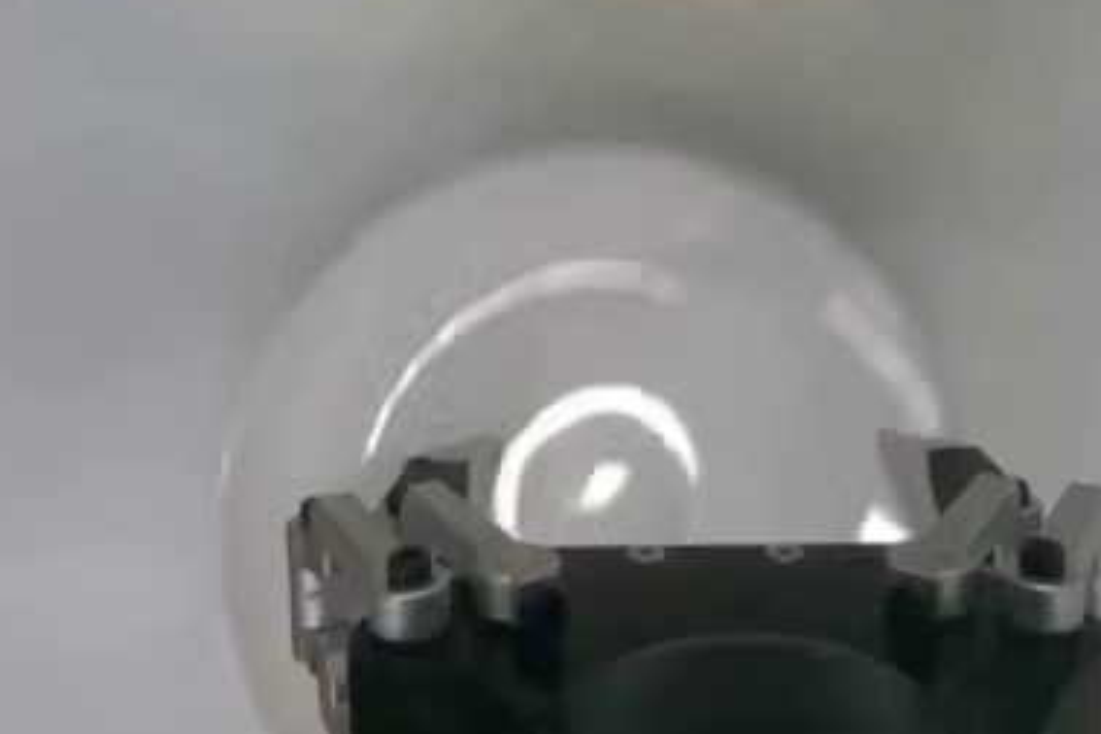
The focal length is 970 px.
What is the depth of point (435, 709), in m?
0.134
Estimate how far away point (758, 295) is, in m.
0.416
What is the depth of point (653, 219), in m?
0.404
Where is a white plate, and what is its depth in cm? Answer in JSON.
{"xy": [604, 310], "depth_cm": 40.5}
